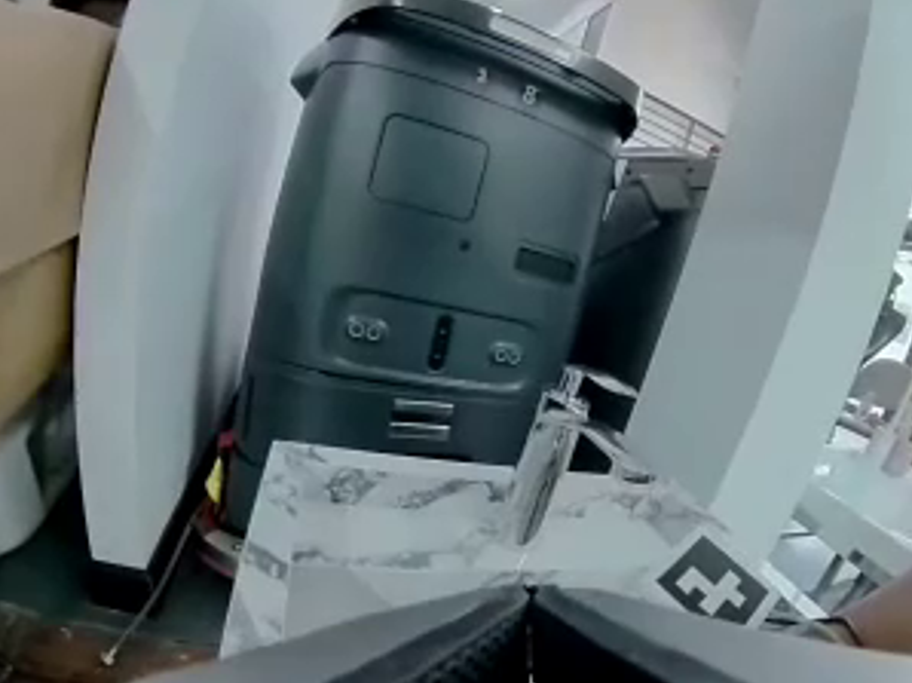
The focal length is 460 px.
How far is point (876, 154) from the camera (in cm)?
49.5
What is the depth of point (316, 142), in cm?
59.5
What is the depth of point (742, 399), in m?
0.580
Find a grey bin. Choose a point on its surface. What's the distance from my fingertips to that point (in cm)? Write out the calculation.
Where the fingertips would meet: at (558, 573), depth ≈ 11.0 cm
Grey bin: at (433, 243), depth ≈ 65.7 cm
Ahead = object depth − fingertip depth = 65.7 − 11.0 = 54.7 cm
Right of the fingertips ≈ -14.5 cm
Down from the fingertips ≈ -22.6 cm
Straight-line distance = √(ahead² + right² + down²) = √(54.7² + (-14.5)² + (-22.6)²) = 60.9 cm
